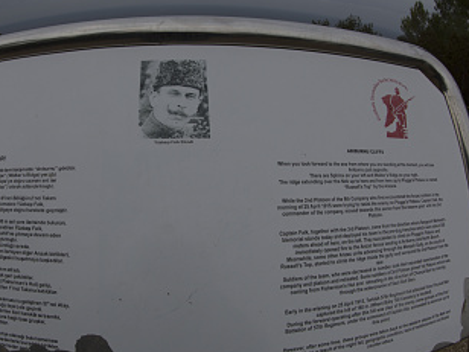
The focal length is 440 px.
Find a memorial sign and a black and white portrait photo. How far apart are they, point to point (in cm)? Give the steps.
Memorial sign: pixel (177, 211), depth: about 81.1 cm
Black and white portrait photo: pixel (174, 99), depth: about 83.1 cm
Difference across the image: about 21.1 cm
Depth difference = 83.1 - 81.1 = 2.0 cm
Straight-line distance = sqrt(difference across the image^2 + depth difference^2) = sqrt(21.1^2 + 2.0^2) = 21.2 cm
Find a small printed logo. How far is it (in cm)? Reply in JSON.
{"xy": [392, 107], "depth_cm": 93.4}
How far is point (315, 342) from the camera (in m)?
0.87
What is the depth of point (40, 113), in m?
0.87
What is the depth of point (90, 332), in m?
0.84
